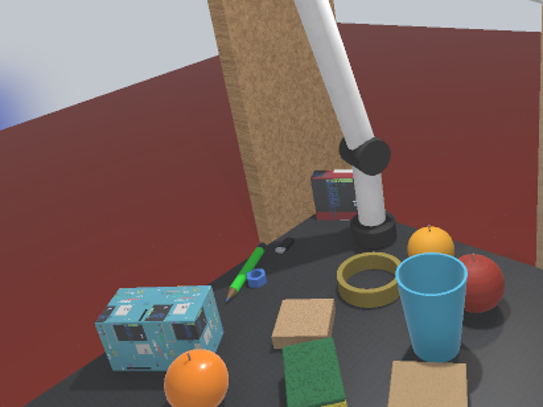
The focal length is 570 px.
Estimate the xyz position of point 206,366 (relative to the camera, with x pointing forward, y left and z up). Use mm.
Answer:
(624, 66, -171)

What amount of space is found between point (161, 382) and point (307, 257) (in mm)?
279

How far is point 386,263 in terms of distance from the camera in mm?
795

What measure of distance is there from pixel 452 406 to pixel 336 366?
0.414ft

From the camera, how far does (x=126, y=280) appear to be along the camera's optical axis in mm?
2472

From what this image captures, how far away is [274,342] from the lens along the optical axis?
70.5 cm

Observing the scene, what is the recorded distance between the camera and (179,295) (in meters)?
0.715

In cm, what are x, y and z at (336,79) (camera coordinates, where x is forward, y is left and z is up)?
(72.8, -8.5, 16.1)

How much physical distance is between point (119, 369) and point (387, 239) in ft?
1.318

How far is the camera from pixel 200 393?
61.3cm

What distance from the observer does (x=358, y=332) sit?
0.706 metres

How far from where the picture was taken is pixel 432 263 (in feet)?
2.119

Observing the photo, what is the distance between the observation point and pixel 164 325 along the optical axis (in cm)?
68.0

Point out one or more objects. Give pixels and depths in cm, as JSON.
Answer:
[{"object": "cup", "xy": [434, 311], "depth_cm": 59.2}, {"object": "marker", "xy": [245, 270], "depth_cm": 84.7}, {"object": "box", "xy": [334, 194], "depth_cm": 92.4}]
